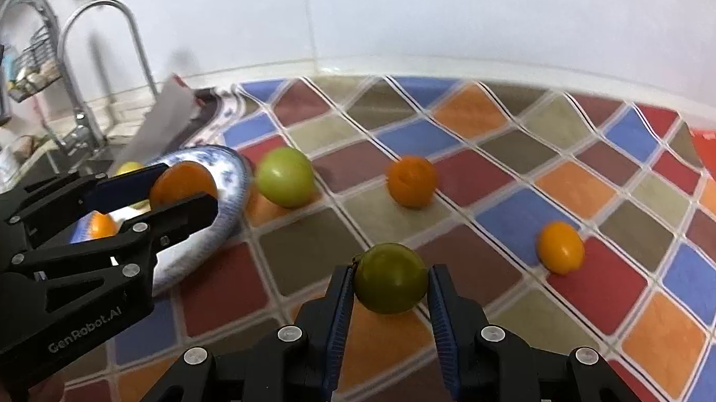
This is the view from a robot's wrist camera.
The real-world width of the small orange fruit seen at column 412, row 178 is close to 3.9cm.
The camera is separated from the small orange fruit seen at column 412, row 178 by 24.1cm.
